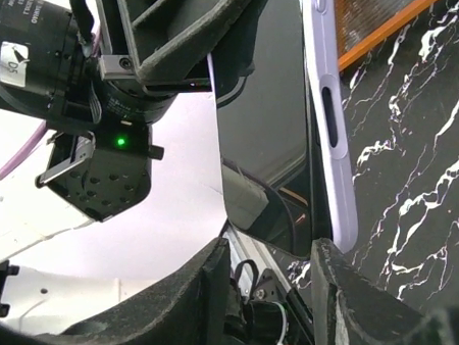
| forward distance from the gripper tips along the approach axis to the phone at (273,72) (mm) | 47 |
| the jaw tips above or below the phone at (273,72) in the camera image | below |
